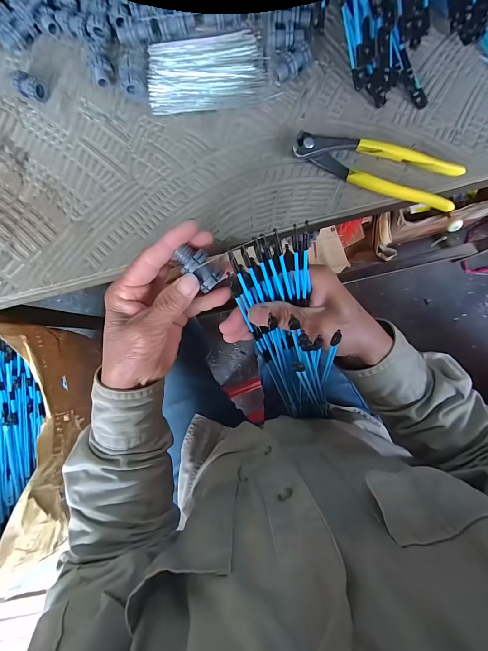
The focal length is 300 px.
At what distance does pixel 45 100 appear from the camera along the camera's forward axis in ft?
1.091

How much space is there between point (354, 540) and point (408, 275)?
102.2cm

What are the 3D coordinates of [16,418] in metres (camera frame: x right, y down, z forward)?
(-0.379, 0.156, 0.502)

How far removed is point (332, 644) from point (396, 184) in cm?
34.8

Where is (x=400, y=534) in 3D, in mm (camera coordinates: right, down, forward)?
(91, 121, 174)

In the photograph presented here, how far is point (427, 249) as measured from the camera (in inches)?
37.79

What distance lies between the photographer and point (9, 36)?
0.328m

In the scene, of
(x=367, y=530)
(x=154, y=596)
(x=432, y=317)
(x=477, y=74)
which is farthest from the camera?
(x=432, y=317)

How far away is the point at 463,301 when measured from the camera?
99.4 cm

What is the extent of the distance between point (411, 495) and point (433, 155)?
1.039 ft

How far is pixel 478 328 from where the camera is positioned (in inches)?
38.56

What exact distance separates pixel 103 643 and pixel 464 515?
0.725 ft

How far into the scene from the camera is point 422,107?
1.014 feet

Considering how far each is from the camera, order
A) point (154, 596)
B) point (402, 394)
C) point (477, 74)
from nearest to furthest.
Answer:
point (154, 596), point (402, 394), point (477, 74)

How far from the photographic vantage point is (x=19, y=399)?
0.503 metres

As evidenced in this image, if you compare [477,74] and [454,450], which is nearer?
[454,450]

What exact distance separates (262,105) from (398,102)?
14.2 centimetres

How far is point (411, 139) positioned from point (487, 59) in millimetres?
113

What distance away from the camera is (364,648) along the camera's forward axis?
12.6cm

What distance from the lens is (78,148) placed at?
0.332 m

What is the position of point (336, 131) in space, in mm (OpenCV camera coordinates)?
(97, -206, 319)

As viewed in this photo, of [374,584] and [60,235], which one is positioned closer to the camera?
[374,584]
